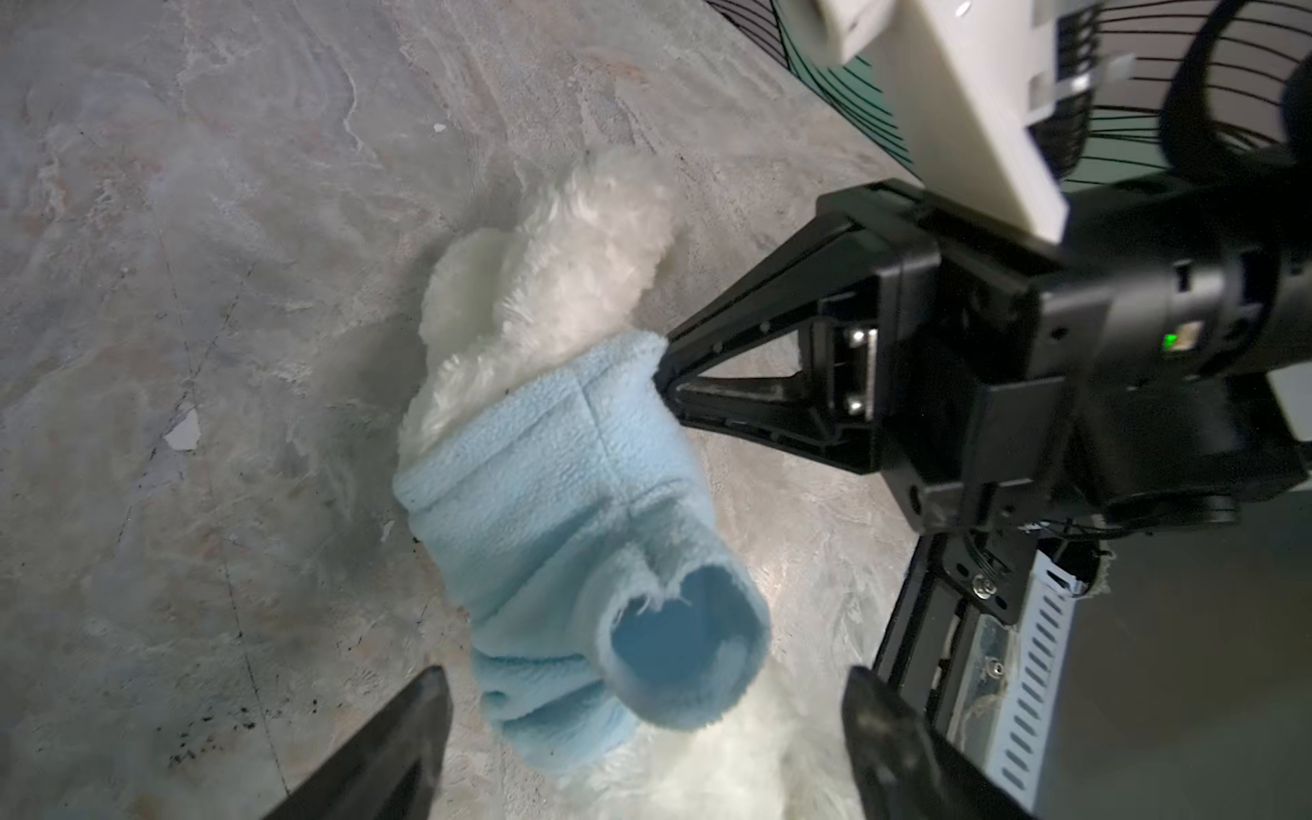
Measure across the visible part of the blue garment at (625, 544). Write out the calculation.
True size ≈ 8.0 cm
Edge pixels: (467, 608), (712, 510)
Size in pixels = sqrt((712 - 467)^2 + (608 - 510)^2) = 264 px
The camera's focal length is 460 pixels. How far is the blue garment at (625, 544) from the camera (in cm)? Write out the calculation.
Depth = focal length * true size / size in pixels = 460 * 8.0 / 264 = 13.9 cm
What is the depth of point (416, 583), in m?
0.248
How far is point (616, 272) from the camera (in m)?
0.163
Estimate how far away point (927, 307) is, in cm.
11.5
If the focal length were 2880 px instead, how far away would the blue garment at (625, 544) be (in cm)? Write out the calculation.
Depth = focal length * true size / size in pixels = 2880 * 8.0 / 264 = 87.3 cm
